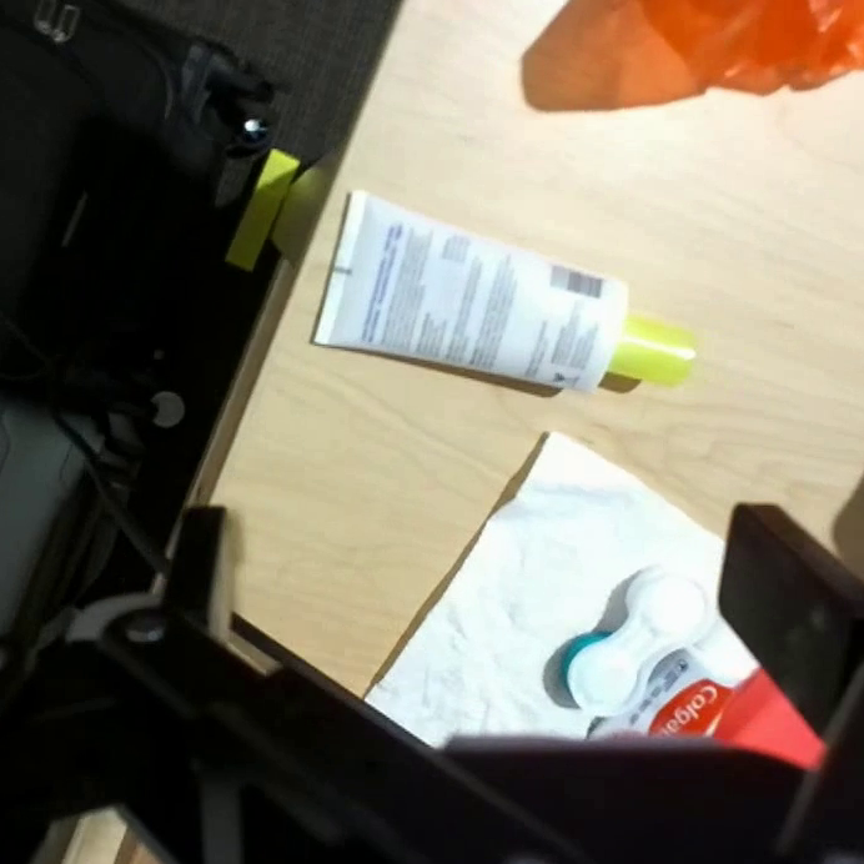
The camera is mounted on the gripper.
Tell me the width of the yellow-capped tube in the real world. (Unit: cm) About 4.4 centimeters
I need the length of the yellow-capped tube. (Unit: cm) About 12.7 centimeters
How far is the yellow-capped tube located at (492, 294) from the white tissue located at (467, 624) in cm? About 12.9 centimeters
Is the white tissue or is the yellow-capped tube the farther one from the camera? The white tissue
